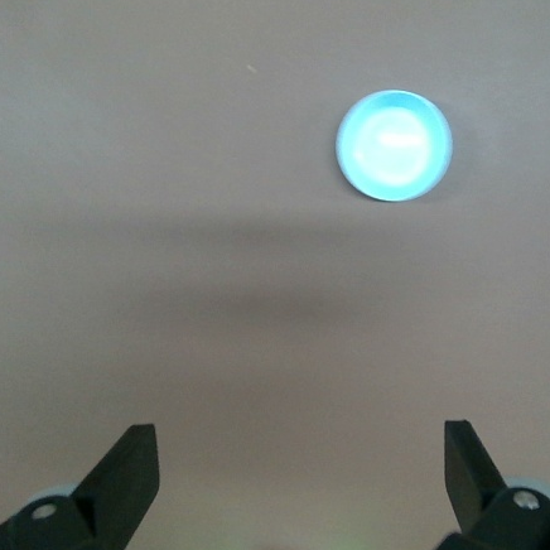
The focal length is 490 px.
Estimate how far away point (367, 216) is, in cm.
59.7
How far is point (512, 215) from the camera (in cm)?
58.5
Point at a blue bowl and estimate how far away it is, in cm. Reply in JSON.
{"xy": [394, 145], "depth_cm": 57.6}
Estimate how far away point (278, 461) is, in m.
0.67
